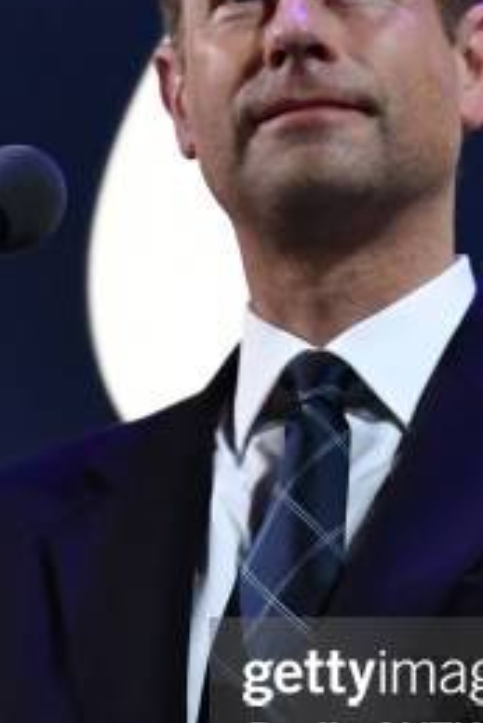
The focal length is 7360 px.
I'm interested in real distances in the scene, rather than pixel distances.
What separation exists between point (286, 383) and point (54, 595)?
253 mm

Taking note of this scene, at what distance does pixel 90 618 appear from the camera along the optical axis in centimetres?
476

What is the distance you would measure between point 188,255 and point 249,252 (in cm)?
237

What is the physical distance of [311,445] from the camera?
16.0ft

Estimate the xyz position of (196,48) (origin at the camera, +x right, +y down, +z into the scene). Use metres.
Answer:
(-0.03, -0.22, 5.14)

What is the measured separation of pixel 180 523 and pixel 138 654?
212mm

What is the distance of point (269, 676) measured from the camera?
4565 mm

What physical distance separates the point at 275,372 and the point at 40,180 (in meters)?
0.57

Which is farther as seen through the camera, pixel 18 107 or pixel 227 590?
pixel 18 107

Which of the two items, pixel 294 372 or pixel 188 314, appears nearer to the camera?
pixel 294 372

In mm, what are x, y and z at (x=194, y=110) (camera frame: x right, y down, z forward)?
(-33, -175, 5131)

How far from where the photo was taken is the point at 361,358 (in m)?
5.02

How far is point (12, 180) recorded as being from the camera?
447cm

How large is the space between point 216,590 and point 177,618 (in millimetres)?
94

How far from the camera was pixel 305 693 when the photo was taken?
4.53 metres

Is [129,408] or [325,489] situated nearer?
[325,489]

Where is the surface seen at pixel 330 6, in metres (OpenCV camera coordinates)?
(0.06, -0.24, 5.08)

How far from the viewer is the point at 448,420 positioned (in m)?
4.86

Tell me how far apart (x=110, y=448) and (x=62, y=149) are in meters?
2.58

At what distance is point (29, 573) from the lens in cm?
489

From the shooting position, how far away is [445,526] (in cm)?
467
